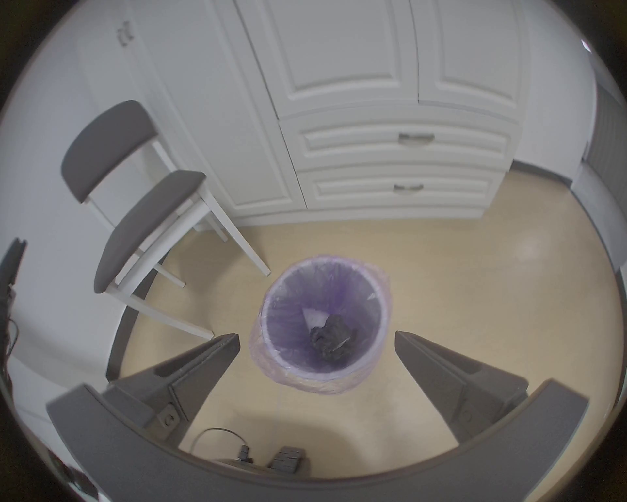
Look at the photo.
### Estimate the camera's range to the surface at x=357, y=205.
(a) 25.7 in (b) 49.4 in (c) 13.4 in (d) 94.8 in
(a)

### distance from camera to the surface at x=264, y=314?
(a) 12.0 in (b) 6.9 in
(a)

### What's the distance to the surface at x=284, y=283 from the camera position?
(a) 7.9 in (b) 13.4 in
(b)

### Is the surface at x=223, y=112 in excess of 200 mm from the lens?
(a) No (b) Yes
(b)

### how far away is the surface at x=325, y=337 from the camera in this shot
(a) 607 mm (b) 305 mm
(b)

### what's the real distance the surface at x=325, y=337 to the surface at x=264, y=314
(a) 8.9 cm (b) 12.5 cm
(b)

